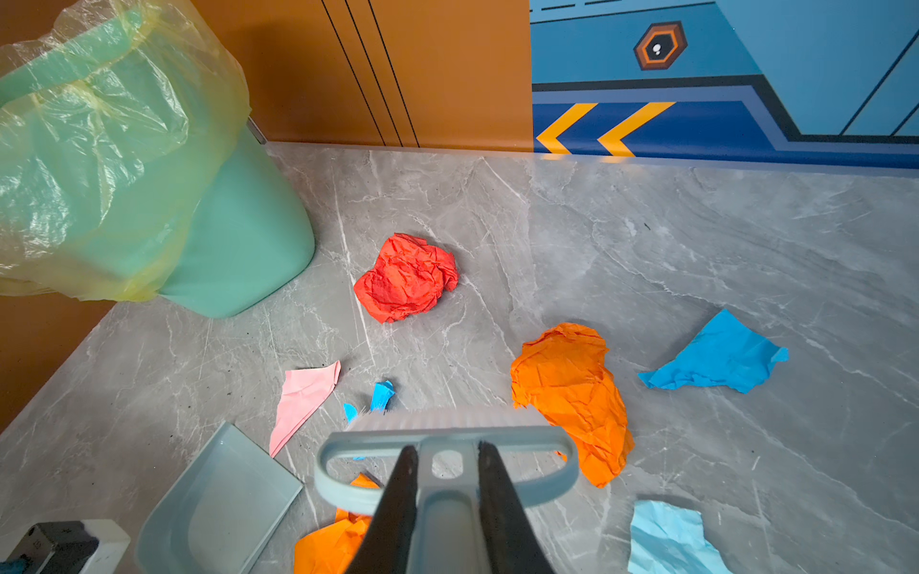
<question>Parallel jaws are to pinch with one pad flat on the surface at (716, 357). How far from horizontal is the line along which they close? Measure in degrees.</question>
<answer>76</answer>
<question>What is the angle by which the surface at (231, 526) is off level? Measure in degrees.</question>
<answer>1</answer>
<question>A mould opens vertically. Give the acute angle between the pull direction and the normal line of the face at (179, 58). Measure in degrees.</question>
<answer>69</answer>
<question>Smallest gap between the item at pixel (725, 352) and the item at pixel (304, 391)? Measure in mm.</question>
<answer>294</answer>
